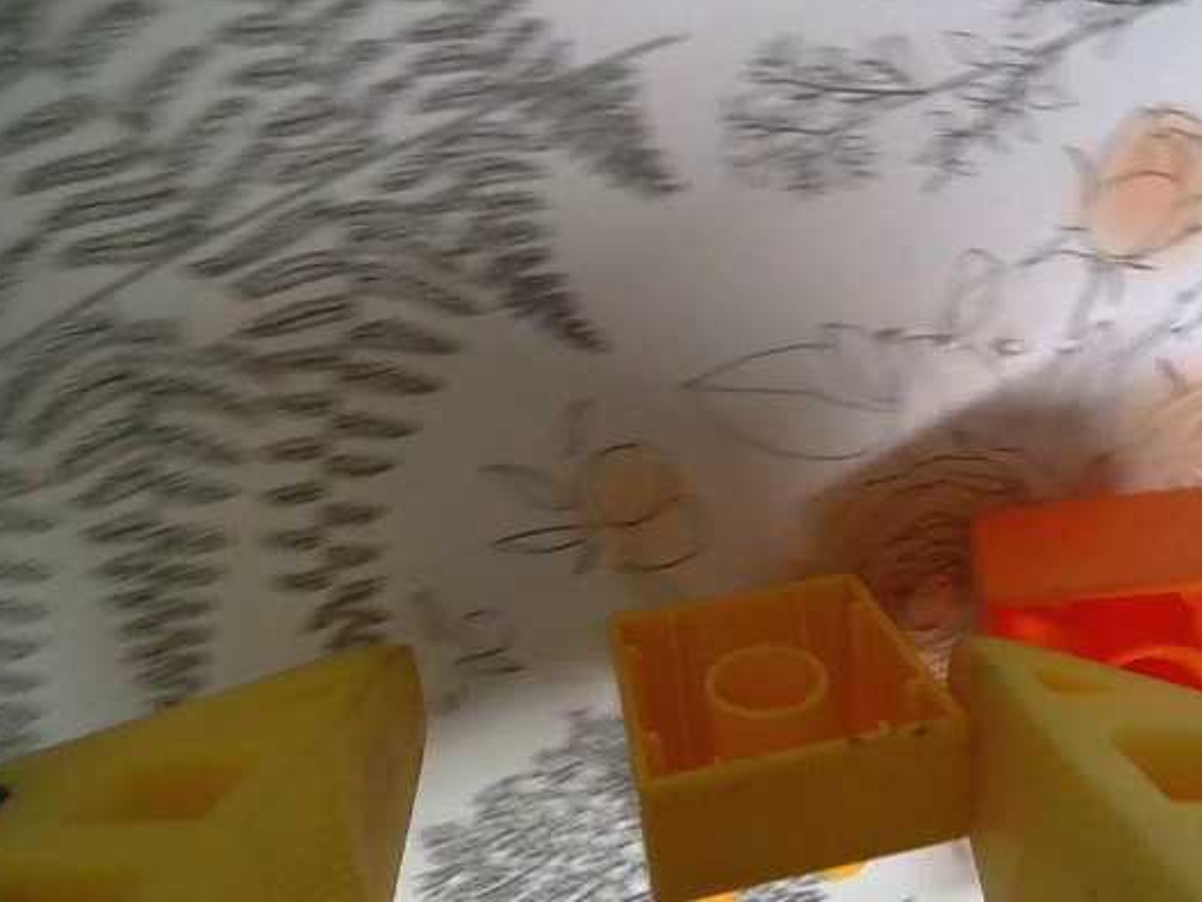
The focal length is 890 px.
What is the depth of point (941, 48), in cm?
10.0
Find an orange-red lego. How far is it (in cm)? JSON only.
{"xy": [1162, 595], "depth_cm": 9.6}
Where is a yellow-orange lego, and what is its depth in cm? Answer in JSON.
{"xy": [786, 755], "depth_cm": 8.1}
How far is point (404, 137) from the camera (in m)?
0.093
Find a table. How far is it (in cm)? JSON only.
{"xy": [274, 151], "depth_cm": 9.1}
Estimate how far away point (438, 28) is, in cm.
9.1
